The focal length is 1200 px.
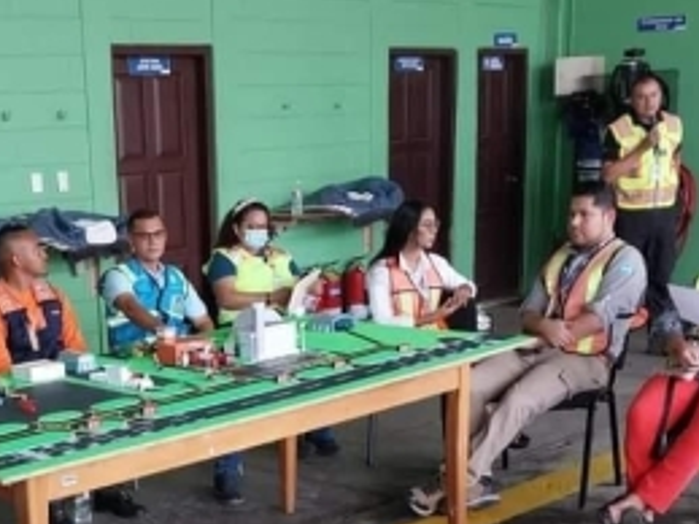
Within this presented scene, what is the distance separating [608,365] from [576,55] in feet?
17.9

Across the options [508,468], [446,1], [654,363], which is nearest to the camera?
[508,468]

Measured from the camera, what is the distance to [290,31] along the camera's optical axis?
7.87 metres

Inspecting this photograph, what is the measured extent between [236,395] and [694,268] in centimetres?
663

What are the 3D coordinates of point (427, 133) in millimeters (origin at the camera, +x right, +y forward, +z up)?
(561, 9104, 939)

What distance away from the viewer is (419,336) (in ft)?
14.8

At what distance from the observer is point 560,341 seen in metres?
4.81

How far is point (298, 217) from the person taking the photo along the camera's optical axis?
25.6 feet

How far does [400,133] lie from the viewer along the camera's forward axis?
8876mm

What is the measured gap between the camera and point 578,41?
9860 millimetres

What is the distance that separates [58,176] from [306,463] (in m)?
2.35

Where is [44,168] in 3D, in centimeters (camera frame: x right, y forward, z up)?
(-169, 653, 52)

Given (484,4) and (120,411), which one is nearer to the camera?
(120,411)

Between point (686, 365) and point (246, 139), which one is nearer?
point (686, 365)

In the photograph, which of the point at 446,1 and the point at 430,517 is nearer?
the point at 430,517

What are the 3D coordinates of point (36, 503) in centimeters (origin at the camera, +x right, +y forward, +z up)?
(-77, 285, -59)

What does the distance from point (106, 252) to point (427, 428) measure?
6.51 feet

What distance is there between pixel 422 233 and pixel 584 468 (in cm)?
118

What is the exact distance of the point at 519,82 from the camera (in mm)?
9789

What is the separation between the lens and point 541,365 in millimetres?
4770

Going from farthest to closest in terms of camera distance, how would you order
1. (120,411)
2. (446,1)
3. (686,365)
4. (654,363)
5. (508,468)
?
(446,1)
(654,363)
(508,468)
(686,365)
(120,411)

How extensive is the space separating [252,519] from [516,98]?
591 cm

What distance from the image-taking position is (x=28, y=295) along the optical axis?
4.47 metres
